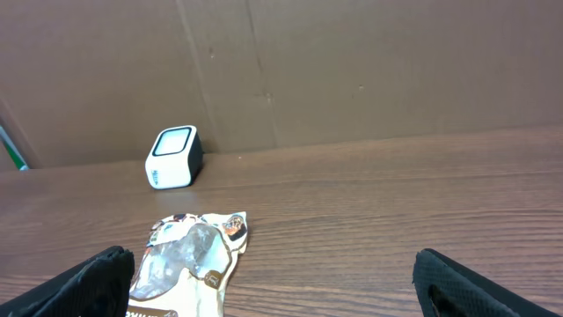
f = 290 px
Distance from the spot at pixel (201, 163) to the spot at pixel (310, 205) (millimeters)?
296
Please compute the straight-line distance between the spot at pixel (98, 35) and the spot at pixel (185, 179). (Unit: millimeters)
397
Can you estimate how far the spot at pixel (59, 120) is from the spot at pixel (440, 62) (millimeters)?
957
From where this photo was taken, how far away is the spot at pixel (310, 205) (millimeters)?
433
